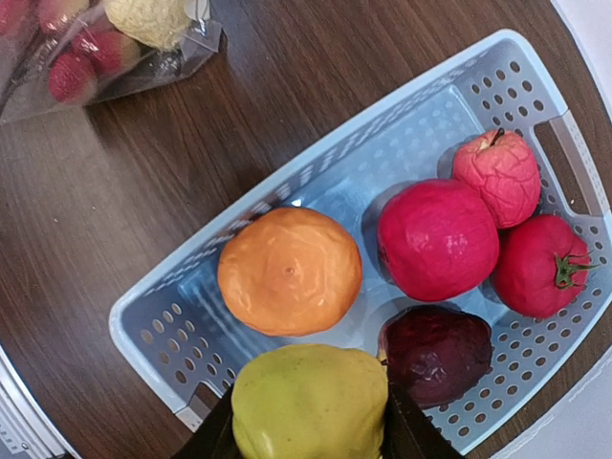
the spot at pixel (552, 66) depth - 23.8 cm
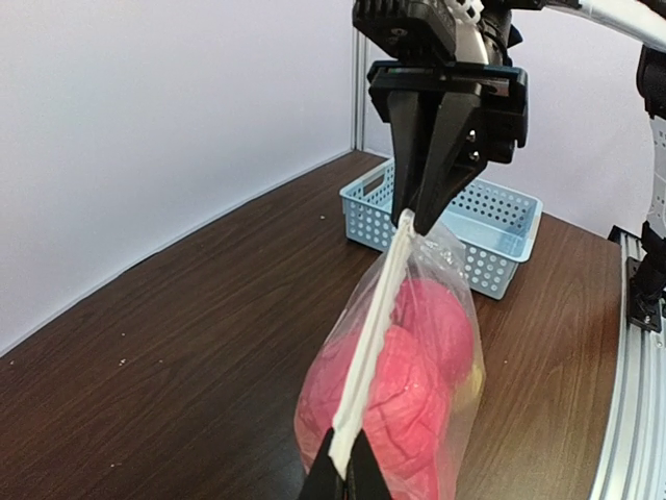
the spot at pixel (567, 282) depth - 49.1 cm
